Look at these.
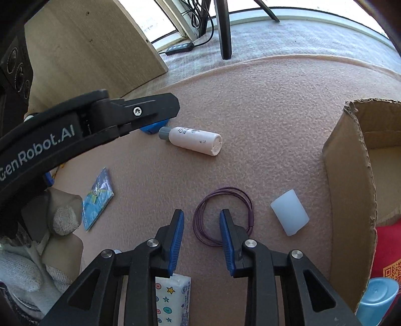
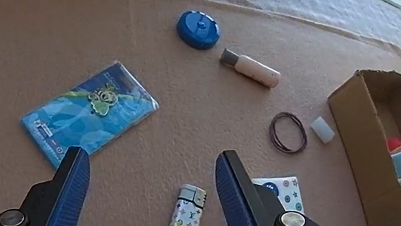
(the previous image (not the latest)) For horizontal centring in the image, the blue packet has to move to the right.
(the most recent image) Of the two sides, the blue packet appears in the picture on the left.
